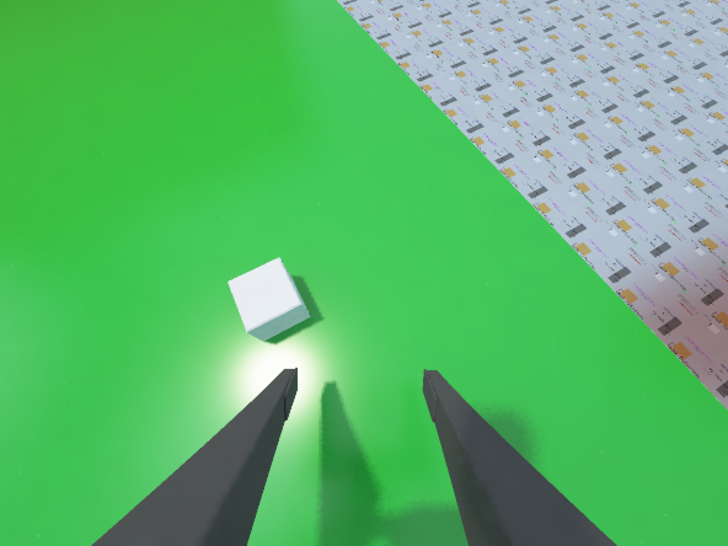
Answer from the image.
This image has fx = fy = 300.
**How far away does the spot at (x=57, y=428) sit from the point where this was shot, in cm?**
Depth: 22.2 centimetres.

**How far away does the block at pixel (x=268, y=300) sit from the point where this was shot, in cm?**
Depth: 21.8 centimetres.

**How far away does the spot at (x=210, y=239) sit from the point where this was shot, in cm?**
Depth: 28.2 centimetres.

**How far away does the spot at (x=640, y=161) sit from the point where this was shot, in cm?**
Depth: 144.7 centimetres.

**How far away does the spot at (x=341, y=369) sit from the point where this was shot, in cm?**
Depth: 23.4 centimetres.

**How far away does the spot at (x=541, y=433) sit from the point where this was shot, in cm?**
Depth: 21.6 centimetres.

